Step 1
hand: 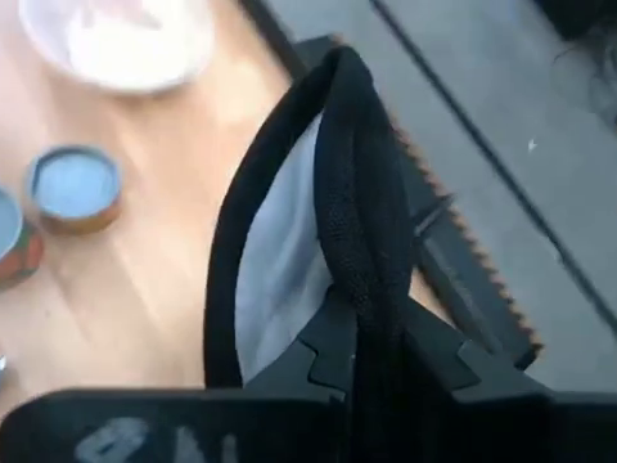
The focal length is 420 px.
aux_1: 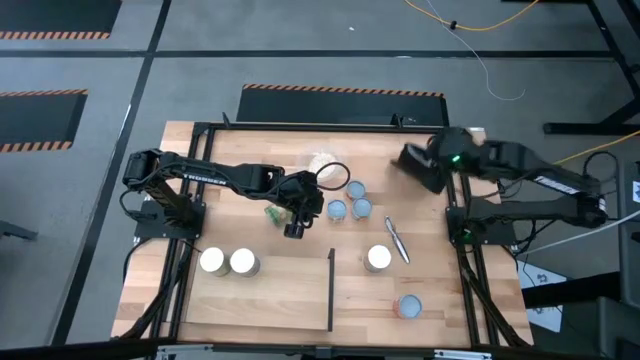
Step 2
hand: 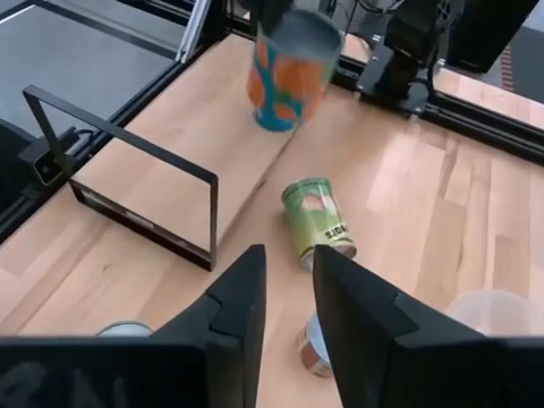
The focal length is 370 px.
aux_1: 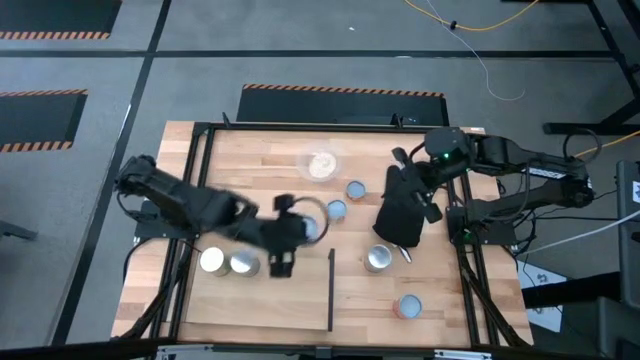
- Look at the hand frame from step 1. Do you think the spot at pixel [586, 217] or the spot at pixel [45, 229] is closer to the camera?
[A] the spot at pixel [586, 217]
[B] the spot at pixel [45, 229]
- B
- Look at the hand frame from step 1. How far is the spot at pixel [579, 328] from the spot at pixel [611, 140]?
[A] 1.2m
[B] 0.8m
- A
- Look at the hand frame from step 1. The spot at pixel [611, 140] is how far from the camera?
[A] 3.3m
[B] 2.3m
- B
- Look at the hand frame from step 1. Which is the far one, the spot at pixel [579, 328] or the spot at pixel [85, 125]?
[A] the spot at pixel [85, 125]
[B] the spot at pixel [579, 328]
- B
